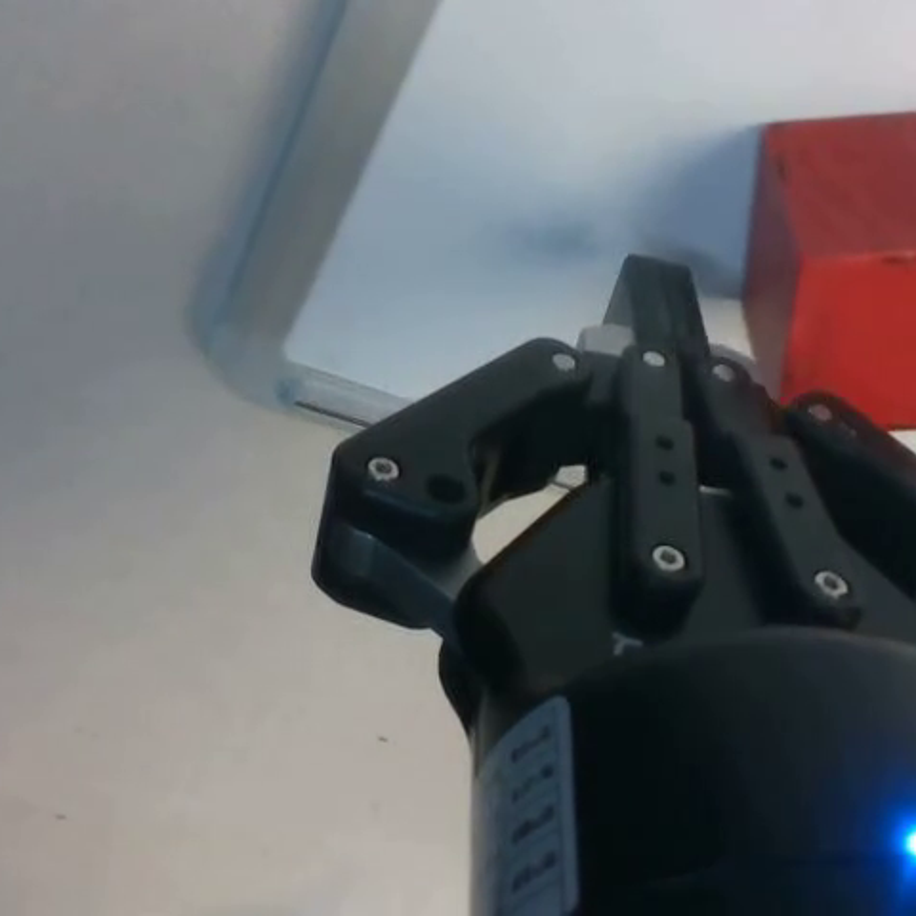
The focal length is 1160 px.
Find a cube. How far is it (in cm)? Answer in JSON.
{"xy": [895, 262], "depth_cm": 22.1}
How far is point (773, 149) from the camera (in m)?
0.252
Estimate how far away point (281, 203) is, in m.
0.272
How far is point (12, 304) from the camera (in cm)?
29.6
